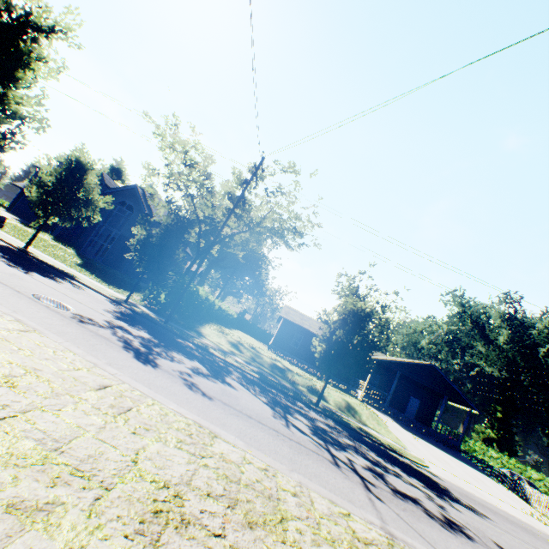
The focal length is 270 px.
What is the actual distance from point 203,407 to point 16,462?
3951 millimetres

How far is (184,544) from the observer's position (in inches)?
99.5

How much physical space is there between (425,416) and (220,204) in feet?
222

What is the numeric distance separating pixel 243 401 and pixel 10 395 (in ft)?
20.0

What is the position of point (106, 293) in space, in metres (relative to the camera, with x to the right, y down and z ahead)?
(-9.30, 1.07, 15.22)

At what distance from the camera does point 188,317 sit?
74.4 feet

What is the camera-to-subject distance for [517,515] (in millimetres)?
13406

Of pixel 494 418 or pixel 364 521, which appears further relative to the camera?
pixel 494 418

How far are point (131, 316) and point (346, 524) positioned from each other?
12.0 metres

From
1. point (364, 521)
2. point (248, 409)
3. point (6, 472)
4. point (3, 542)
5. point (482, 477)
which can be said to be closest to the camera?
point (3, 542)

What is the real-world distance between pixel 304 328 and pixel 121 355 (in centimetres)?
2649

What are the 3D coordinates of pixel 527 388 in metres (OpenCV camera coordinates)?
(52.75, 23.73, 57.31)

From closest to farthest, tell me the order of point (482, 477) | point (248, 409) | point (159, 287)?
point (248, 409) < point (159, 287) < point (482, 477)

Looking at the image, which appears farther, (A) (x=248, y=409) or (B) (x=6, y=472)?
(A) (x=248, y=409)

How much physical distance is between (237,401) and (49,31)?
34.4ft

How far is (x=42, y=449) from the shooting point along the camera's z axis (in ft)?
8.98

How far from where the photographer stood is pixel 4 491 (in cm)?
215

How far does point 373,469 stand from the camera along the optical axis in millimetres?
8336

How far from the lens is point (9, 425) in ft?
9.25

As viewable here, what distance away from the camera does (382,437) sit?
1570 centimetres

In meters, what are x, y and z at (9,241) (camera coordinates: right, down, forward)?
(-15.24, -1.90, 15.81)

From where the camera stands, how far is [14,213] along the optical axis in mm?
35250

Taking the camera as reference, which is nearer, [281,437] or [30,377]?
[30,377]
